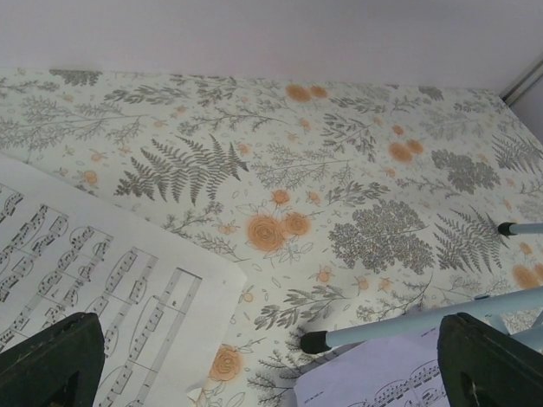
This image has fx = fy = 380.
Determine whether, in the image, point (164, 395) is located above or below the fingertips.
below
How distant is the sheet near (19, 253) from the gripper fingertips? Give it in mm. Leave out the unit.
312
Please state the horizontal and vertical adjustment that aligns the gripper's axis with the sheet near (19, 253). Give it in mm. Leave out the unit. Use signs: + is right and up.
(-217, -108)
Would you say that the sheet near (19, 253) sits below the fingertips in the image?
no
